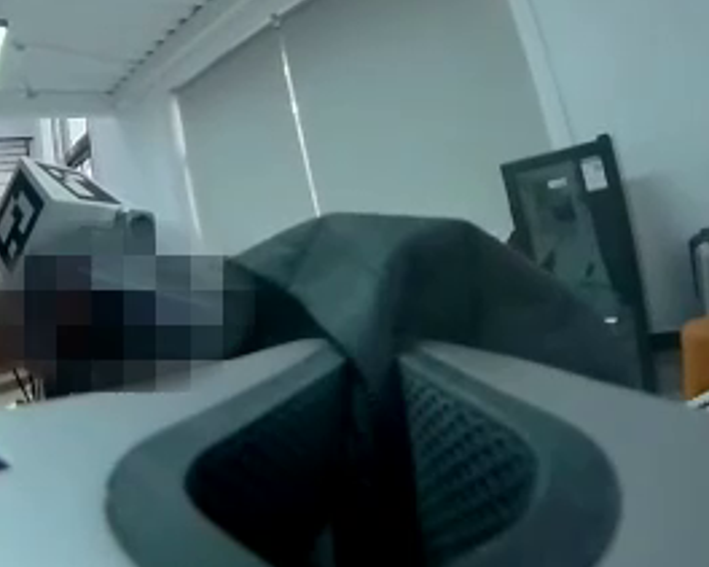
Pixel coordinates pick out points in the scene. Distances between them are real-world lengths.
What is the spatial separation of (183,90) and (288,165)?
63.86 inches

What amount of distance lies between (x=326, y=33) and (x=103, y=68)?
103.98 inches

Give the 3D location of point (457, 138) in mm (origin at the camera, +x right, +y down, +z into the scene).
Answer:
(572, -765, 2073)

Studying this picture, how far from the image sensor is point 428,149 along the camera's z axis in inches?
86.64

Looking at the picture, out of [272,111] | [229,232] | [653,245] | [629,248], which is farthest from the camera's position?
[229,232]

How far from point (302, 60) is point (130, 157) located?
2721mm

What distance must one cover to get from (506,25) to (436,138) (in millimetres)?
734

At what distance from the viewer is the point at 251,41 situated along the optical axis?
276.2 centimetres

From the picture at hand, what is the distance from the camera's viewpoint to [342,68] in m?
2.357

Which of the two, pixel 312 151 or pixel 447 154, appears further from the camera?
pixel 312 151

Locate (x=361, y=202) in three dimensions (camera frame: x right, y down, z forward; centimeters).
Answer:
(4.3, -51.3, 261.8)

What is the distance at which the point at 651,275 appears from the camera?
158.8cm

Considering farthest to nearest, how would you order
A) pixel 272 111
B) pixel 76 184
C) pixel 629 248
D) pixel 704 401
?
pixel 272 111 > pixel 629 248 > pixel 704 401 > pixel 76 184

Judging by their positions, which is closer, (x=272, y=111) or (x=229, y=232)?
(x=272, y=111)

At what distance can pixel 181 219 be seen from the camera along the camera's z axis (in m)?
3.853

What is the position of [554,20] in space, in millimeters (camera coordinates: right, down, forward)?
(916, -1109, 1419)

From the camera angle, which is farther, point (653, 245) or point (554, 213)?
point (653, 245)

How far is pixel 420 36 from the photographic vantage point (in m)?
1.976

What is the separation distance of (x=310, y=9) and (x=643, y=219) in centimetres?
242.1

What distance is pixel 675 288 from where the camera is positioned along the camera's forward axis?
154.1 centimetres

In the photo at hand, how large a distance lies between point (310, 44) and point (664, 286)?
2.546 m

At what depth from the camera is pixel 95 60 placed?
3.124 m

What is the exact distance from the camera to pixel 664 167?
1396 mm
